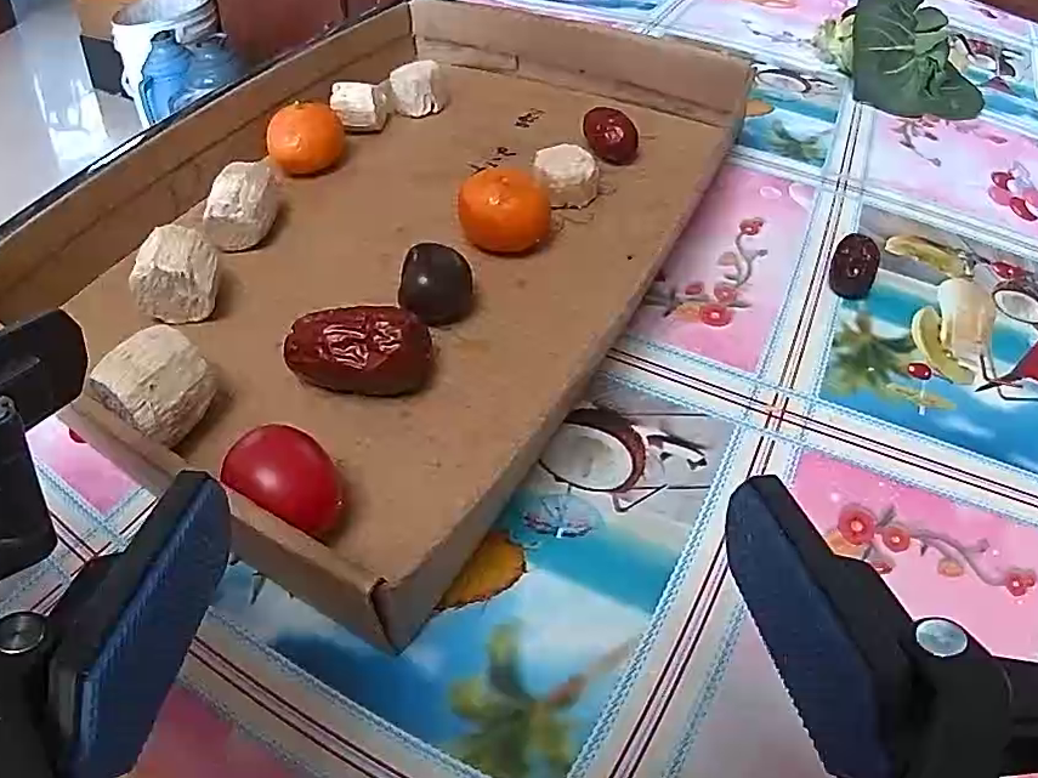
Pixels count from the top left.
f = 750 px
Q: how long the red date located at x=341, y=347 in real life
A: approx. 4.6 centimetres
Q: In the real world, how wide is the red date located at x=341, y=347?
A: approx. 2.5 centimetres
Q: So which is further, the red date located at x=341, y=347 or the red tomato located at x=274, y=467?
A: the red date
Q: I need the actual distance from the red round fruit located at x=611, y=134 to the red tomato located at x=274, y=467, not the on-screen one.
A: approx. 21.0 centimetres
